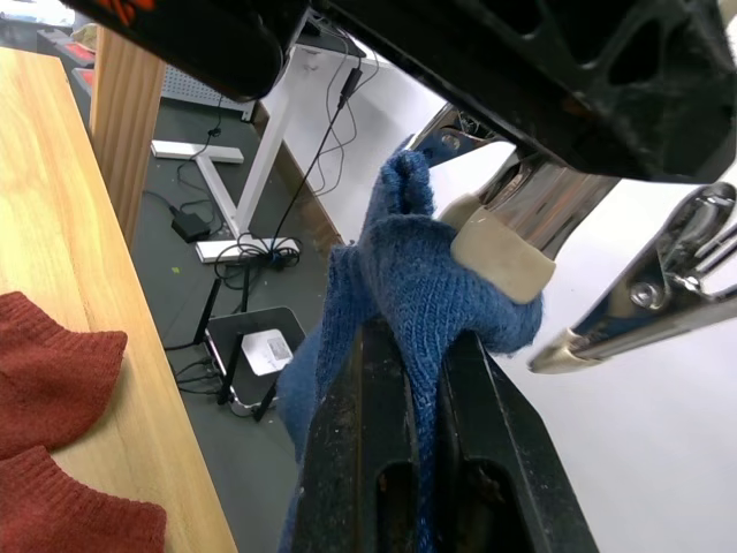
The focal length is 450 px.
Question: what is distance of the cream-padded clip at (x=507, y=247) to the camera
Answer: 85 millimetres

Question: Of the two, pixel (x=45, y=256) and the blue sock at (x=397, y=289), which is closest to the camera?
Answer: the blue sock at (x=397, y=289)

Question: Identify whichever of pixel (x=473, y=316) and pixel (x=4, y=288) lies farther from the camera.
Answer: pixel (x=4, y=288)

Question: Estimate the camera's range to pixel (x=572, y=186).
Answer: 82 millimetres

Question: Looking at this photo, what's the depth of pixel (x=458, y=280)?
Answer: 80 millimetres

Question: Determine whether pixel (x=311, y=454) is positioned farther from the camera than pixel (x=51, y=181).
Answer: nope

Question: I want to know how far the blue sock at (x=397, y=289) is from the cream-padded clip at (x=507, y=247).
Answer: 23 millimetres

